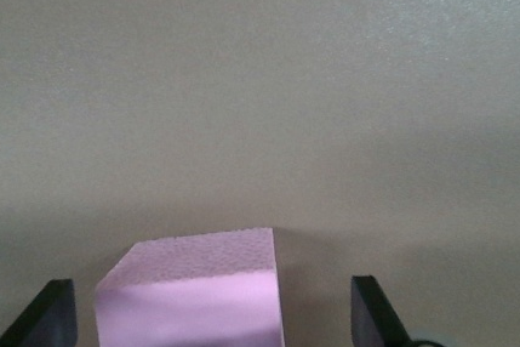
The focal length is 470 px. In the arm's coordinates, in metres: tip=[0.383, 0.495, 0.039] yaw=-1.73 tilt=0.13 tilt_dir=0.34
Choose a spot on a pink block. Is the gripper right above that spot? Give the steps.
Pink block: pixel (189, 306)
Going straight down, the gripper lands at: (215, 283)
Offset right in the picture ≈ -0.006 m
Offset up in the picture ≈ -0.001 m
Picture right, in the arm's axes = (cos(yaw), sin(yaw)) = (cos(-1.73), sin(-1.73)) = (-0.159, -0.987)
Picture up, in the arm's axes = (-sin(yaw), cos(yaw)) = (0.987, -0.159)
Move = offset right * picture right + offset up * picture up = -0.006 * (-0.159, -0.987) + (-0.001) * (0.987, -0.159) = (0.000, 0.006) m
Goal = tip + move = (0.383, 0.495) + (0.000, 0.006) = (0.383, 0.501) m
Length of the move = sqrt(0.000^2 + 0.006^2) = 0.006 m
Lined up (within 0.02 m)? 0.006 < 0.02, so yes
